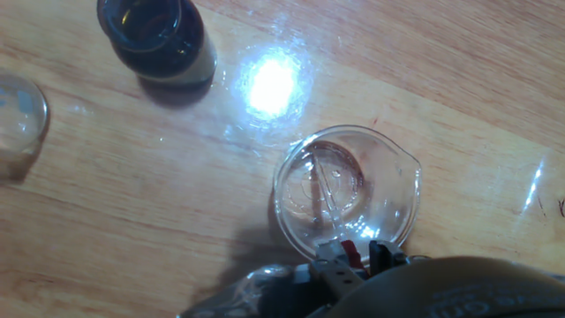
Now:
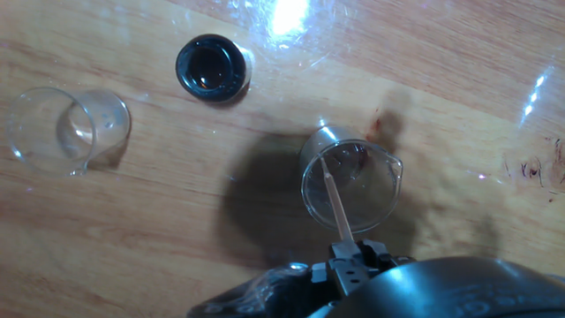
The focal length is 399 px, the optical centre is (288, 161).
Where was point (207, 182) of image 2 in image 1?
[146, 208]
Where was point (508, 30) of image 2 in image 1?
[531, 33]
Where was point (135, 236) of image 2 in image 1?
[35, 283]
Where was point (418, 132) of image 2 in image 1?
[427, 153]
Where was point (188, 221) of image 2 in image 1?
[114, 263]
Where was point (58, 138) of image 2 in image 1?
out of view
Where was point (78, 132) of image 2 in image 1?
out of view
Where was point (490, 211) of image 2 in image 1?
[523, 263]
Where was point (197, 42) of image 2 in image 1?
out of view
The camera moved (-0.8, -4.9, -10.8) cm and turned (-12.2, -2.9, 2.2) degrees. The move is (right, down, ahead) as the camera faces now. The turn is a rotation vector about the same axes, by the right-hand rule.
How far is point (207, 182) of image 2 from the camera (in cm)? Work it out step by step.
Same point in image 1: (146, 208)
Lens distortion: small
With the camera's turn undone = (146, 208) rotated by (12.2, 2.9, -2.2) degrees = (169, 128)
Parallax in y = 128 − 182 = -54 px
Pixels from centre = 128 − 161 = -33 px
Depth = (focal length × move down − pixels from centre × move ahead) / parallax = (399 × (-4.9) − (-33) × (-10.8)) / (-54) = (-1955.1 − 356.4) / (-54) = -2311.5 / (-54) = 42.8 cm
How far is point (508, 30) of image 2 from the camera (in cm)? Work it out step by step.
Same point in image 1: (531, 33)
Lens distortion: small
With the camera's turn undone = (531, 33) rotated by (12.2, 2.9, -2.2) degrees = (580, -88)
Parallax in y = -88 − 30 = -118 px
Pixels from centre = -88 − 161 = -249 px
Depth = (focal length × move down − pixels from centre × move ahead) / parallax = (399 × (-4.9) − (-249) × (-10.8)) / (-118) = (-1955.1 − 2689.2) / (-118) = -4644.3 / (-118) = 39.4 cm
